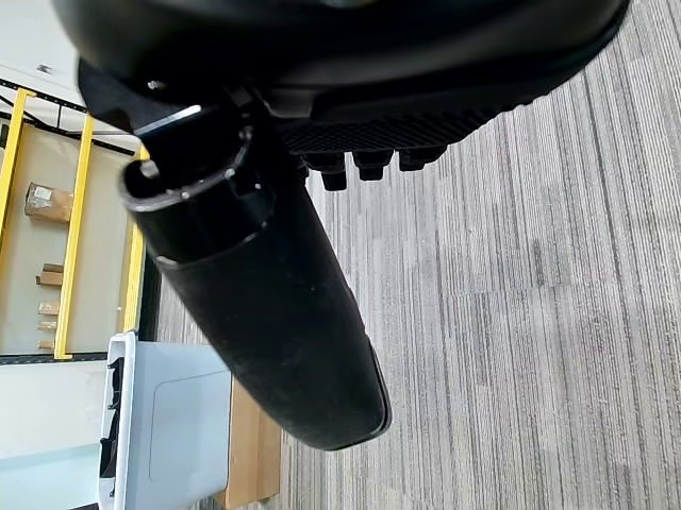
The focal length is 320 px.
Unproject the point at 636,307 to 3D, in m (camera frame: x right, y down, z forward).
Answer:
(0.454, 0.071, 0.482)

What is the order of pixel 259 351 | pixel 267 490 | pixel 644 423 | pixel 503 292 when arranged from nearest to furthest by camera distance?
pixel 259 351 < pixel 644 423 < pixel 503 292 < pixel 267 490

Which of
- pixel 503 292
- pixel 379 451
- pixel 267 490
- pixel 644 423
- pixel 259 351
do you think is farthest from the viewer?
pixel 267 490

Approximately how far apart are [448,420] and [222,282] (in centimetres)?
75.2

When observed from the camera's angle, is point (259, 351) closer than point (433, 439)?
Yes

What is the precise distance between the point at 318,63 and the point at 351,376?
6.4 centimetres

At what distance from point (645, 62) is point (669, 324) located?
0.419 m

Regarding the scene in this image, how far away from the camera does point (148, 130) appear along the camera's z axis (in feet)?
0.170

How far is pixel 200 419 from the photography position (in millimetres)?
954

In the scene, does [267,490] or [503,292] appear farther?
[267,490]

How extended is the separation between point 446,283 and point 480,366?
0.614 feet

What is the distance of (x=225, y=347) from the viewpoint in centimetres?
6.6

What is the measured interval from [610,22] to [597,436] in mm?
654

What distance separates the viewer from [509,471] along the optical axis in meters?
0.578

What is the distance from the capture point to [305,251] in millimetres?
62

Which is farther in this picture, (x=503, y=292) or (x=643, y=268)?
(x=503, y=292)

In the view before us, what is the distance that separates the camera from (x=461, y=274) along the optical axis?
703 mm

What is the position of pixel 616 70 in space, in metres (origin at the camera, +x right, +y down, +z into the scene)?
(0.473, -0.323, 0.538)

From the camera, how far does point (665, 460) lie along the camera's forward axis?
0.430m

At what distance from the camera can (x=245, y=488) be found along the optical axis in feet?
3.297

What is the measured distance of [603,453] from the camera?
1.585 feet

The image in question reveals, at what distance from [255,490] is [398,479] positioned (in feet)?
1.772

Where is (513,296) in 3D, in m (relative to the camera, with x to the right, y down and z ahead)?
(0.338, 0.069, 0.616)
